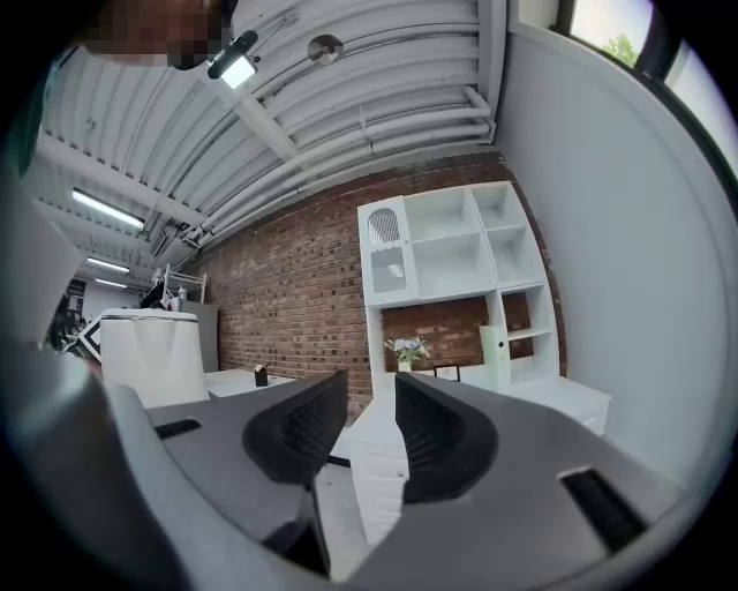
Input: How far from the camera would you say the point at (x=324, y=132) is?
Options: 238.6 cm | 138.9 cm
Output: 138.9 cm
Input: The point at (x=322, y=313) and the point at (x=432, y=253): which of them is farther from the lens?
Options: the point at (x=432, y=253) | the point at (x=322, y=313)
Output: the point at (x=322, y=313)
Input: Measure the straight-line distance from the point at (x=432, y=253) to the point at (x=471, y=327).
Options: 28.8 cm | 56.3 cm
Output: 56.3 cm
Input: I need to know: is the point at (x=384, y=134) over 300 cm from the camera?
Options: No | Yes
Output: No
